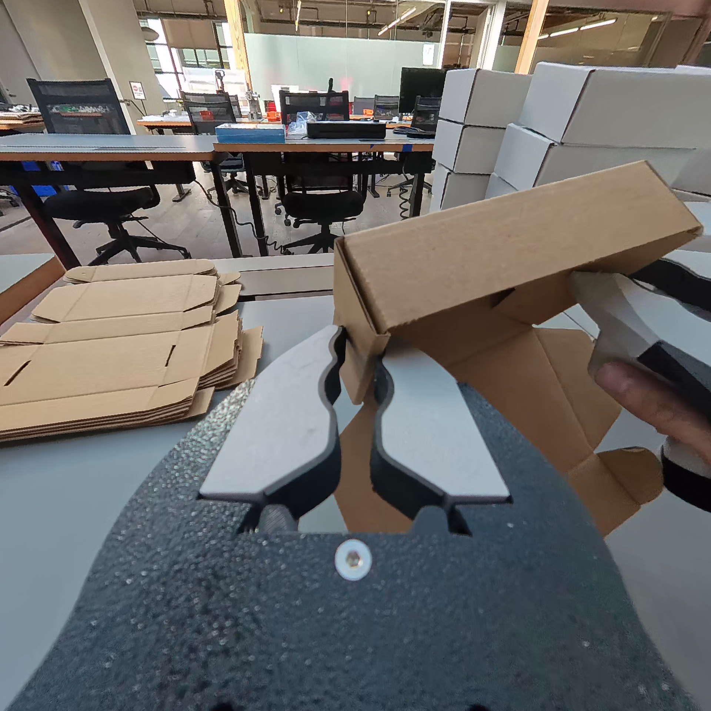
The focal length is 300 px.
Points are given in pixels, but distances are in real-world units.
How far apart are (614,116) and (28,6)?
819.2 cm

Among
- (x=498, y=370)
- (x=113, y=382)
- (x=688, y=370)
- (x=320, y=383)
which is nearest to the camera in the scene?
(x=320, y=383)

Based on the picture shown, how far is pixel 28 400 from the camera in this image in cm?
28.9

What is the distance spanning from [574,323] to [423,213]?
3.429m

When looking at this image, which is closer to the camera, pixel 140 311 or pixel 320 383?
pixel 320 383

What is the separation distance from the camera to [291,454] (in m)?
0.071

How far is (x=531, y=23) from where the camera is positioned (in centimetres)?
466.9

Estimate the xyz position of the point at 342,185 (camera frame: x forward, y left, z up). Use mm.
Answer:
(2123, 94, 1208)

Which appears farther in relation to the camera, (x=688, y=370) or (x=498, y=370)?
(x=498, y=370)

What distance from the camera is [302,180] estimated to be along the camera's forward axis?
2026mm

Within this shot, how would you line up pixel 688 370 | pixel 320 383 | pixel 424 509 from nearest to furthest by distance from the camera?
pixel 424 509
pixel 320 383
pixel 688 370

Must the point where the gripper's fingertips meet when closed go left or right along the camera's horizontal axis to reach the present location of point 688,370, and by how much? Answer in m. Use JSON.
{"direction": "right", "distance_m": 0.132}

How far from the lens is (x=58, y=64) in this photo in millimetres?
4785

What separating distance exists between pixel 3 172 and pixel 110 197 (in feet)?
1.501

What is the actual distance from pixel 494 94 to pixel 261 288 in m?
0.413

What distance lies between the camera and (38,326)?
371 mm

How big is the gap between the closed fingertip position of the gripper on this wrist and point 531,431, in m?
0.143

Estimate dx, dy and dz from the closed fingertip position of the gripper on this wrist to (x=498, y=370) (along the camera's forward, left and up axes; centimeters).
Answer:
(6.3, -9.9, -2.1)

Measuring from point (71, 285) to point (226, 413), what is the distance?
541mm

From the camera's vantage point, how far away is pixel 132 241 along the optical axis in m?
2.053

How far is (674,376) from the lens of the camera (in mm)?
124

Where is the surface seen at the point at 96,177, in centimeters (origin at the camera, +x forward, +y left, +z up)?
(149.2, 129.6, 88.8)

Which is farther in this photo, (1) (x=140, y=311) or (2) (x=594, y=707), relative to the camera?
(1) (x=140, y=311)

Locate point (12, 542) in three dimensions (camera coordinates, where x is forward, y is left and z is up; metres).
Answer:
(0.209, 0.240, -0.131)

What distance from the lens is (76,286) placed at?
0.438 m

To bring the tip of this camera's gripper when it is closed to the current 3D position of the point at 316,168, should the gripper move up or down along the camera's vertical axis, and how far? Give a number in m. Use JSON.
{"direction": "up", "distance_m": 0.960}

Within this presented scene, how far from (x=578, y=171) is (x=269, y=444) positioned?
0.408 metres
